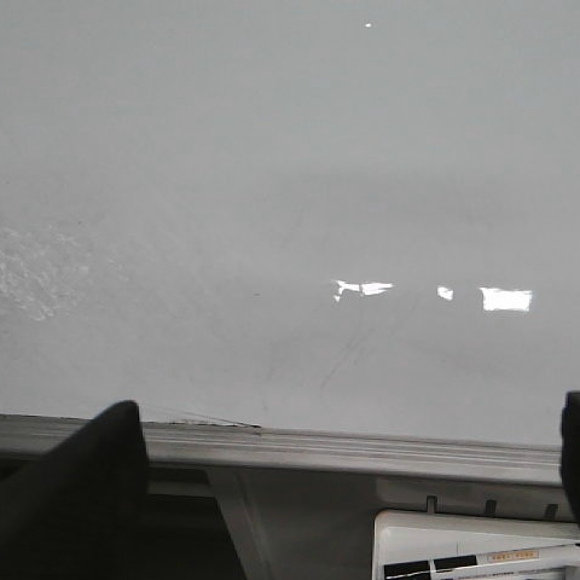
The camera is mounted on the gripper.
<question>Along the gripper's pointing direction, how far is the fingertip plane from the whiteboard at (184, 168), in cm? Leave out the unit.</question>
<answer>20.6</answer>
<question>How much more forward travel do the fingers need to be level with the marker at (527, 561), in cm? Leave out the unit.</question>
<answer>21.0</answer>
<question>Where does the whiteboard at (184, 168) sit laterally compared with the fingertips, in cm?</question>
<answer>8.5 to the left</answer>
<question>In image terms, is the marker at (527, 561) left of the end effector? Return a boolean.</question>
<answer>false</answer>
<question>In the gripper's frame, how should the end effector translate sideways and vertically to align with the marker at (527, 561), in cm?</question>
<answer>12.0 to the right, 25.1 down</answer>
